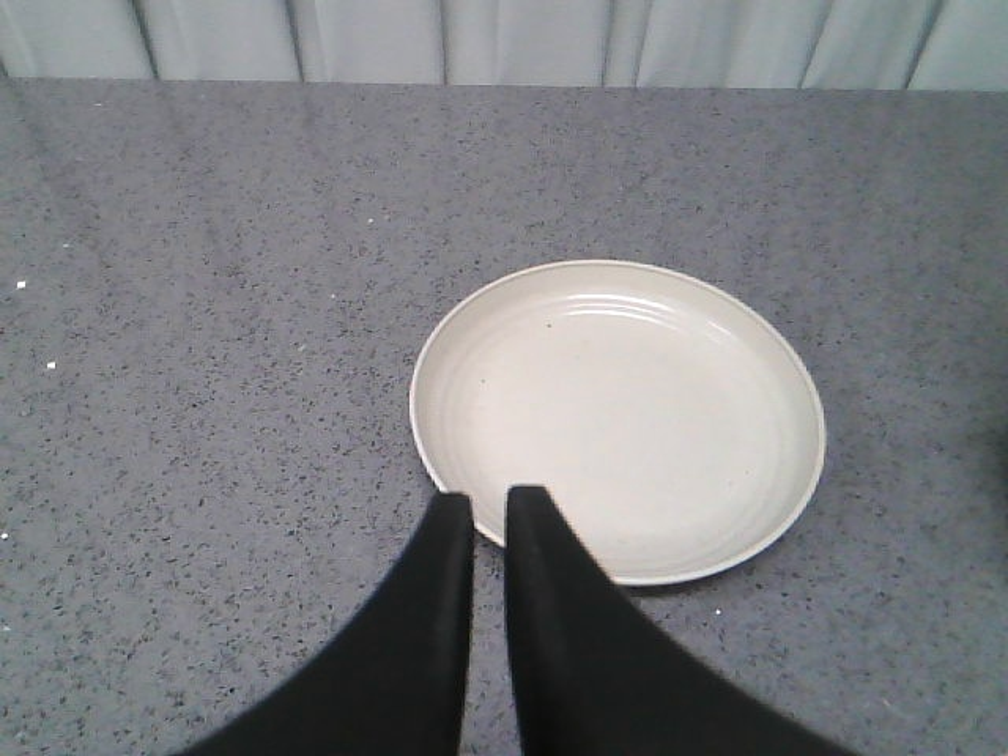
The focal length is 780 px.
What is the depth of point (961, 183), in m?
0.54
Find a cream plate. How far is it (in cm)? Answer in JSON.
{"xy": [618, 385], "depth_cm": 40.8}
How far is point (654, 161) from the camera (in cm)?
56.6
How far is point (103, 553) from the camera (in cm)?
35.8
